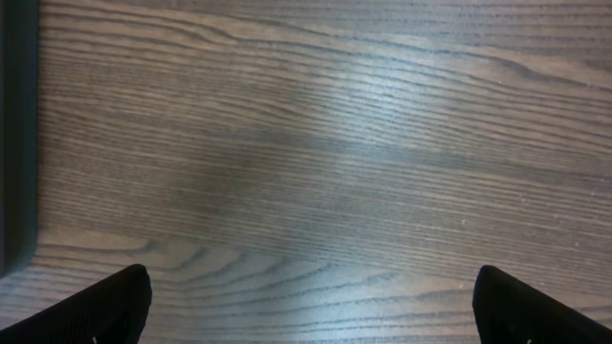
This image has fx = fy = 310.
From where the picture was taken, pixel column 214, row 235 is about 231 mm away.
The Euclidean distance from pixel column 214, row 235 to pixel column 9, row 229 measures 137 mm.
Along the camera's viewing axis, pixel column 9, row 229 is 210 mm out.
